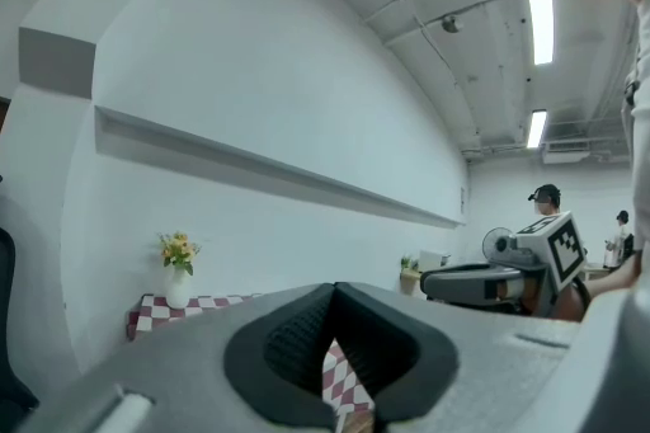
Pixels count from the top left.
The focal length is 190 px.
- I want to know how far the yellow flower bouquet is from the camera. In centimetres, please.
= 58.4
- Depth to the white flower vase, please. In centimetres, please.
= 60.2
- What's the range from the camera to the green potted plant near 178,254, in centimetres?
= 58.4
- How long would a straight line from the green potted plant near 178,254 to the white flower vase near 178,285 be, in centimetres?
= 14.7
